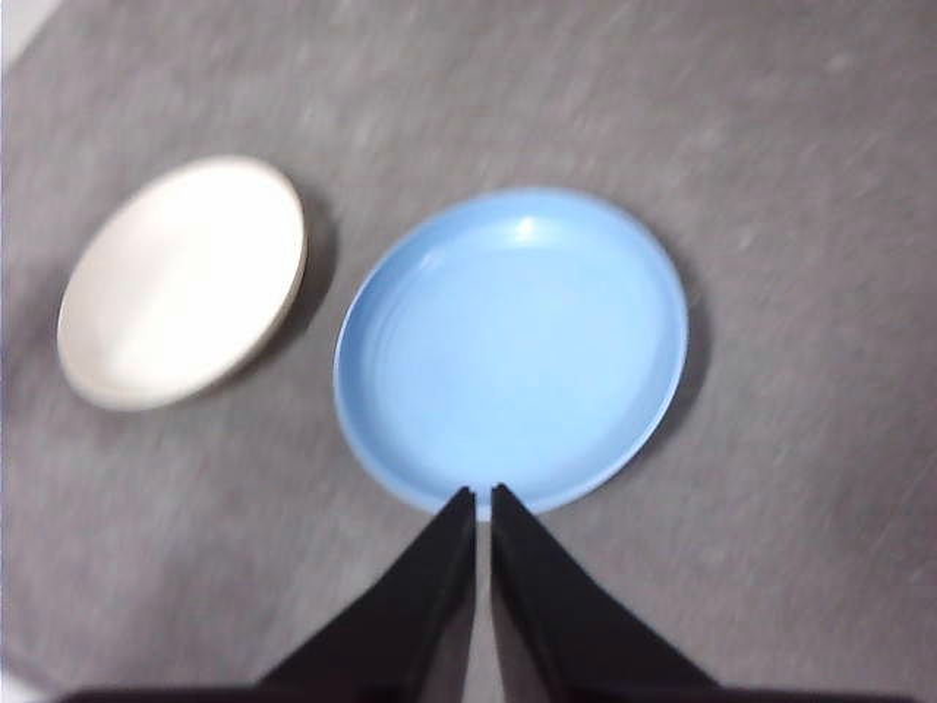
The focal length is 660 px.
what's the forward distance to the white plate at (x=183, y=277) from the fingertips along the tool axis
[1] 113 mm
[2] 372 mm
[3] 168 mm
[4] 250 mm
[2]
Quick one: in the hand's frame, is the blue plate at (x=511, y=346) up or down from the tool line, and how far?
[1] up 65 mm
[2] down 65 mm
[2]
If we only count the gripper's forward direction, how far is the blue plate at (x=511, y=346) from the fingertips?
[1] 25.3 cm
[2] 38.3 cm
[1]
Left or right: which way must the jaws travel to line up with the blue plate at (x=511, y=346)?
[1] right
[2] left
[1]
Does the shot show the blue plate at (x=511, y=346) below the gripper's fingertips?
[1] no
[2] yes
[1]
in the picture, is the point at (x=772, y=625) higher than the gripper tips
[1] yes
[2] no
[2]
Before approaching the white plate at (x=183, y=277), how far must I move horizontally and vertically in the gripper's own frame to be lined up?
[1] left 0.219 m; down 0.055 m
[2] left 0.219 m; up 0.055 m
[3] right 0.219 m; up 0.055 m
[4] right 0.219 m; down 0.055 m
[1]
